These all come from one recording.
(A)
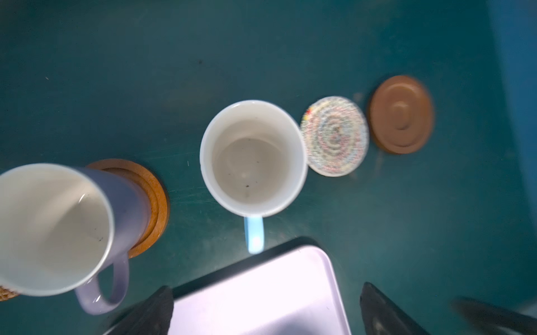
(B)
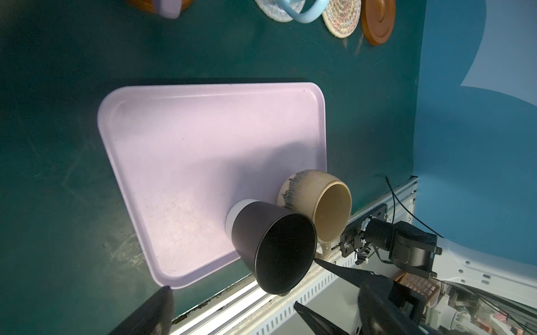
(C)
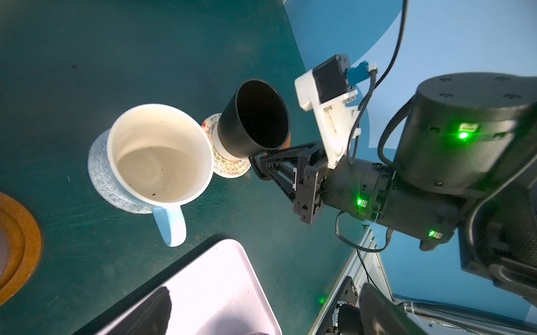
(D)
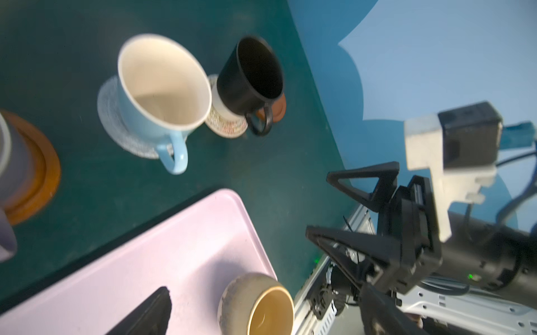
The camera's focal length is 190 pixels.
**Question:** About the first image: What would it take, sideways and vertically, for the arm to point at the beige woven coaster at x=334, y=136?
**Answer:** The move is 10.2 cm right and 2.1 cm up.

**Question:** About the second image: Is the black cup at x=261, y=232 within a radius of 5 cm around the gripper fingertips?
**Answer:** no

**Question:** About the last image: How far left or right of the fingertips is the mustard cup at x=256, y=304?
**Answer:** Roughly 1.0 cm left.

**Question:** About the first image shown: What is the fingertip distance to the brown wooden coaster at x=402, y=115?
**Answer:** Estimated at 31.7 cm.

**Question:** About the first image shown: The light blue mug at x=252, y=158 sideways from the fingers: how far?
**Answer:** Approximately 1.4 cm left.

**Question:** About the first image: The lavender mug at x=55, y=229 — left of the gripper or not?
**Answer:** yes

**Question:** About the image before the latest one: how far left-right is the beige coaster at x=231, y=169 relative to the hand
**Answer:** It's 5.5 cm left.

